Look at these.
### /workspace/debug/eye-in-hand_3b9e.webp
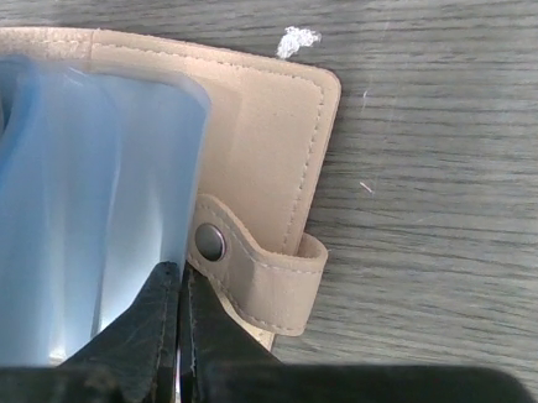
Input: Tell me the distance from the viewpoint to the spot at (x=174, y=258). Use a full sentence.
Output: Along the camera's viewing axis, the spot at (x=174, y=258) is 127 millimeters out.
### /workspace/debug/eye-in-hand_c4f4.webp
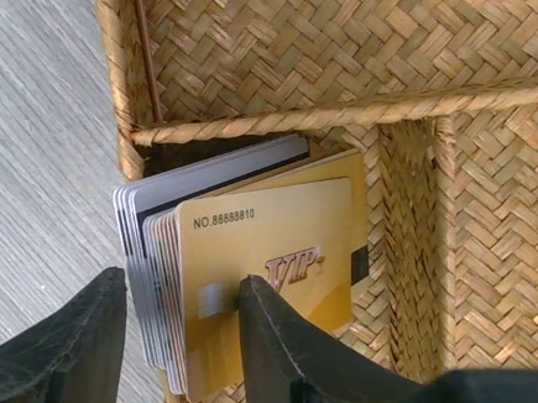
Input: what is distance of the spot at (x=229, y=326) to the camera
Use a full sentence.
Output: The distance from the camera to the spot at (x=229, y=326) is 150 millimeters.
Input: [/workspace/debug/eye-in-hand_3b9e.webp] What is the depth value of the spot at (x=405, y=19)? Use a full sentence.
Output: By my estimate, the spot at (x=405, y=19) is 119 millimeters from the camera.
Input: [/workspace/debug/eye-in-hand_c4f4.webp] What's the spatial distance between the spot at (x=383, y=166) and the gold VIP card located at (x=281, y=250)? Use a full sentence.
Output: distance from the spot at (x=383, y=166) to the gold VIP card located at (x=281, y=250) is roughly 68 millimeters
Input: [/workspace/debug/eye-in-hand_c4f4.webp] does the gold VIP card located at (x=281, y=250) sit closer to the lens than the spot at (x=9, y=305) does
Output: yes
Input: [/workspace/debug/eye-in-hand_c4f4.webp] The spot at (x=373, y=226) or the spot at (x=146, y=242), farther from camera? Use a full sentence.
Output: Looking at the spot at (x=373, y=226) and the spot at (x=146, y=242), the one further back is the spot at (x=373, y=226).
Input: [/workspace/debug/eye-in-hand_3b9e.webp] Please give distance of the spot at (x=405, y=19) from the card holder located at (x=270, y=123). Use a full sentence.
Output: The direct distance between the spot at (x=405, y=19) and the card holder located at (x=270, y=123) works out to 36 millimeters.
